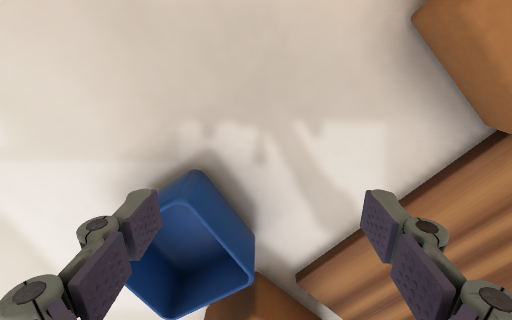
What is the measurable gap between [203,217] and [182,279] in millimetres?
111

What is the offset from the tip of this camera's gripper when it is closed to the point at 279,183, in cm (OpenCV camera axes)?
(1.7, -0.5, 8.0)

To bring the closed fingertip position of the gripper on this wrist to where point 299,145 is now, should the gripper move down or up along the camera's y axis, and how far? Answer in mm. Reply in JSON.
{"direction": "up", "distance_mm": 36}

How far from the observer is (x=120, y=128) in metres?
0.201

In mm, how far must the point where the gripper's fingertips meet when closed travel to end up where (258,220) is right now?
99

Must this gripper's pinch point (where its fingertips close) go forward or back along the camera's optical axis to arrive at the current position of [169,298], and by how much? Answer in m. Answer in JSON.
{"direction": "forward", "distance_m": 0.087}

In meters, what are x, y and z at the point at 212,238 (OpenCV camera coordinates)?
(-0.040, 0.071, 0.236)

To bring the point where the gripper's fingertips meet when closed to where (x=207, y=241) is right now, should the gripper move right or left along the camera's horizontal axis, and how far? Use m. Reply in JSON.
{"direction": "left", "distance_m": 0.047}

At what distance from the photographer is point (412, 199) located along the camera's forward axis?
210 millimetres

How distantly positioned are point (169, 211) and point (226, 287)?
79 mm

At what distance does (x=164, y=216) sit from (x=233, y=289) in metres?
0.085

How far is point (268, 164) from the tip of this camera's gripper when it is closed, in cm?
7.6

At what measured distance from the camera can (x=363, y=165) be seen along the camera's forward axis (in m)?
0.210

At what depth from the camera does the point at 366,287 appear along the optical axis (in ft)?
0.804

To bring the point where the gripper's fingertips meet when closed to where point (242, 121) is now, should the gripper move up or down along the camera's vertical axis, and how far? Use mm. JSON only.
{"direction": "up", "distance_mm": 54}

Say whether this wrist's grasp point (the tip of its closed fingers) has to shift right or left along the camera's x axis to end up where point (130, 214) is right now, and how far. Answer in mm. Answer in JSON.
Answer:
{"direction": "left", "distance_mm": 57}

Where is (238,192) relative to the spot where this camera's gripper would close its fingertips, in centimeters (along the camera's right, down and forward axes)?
(-1.7, 0.3, 8.4)

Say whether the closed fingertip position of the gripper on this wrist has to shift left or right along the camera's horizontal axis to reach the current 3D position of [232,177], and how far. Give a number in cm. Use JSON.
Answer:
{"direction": "left", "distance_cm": 2.2}

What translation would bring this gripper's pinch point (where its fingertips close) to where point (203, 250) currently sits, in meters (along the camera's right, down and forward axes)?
(-0.051, 0.059, 0.104)

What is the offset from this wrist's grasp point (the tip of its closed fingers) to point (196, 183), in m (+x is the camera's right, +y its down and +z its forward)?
(-0.046, -0.008, 0.052)
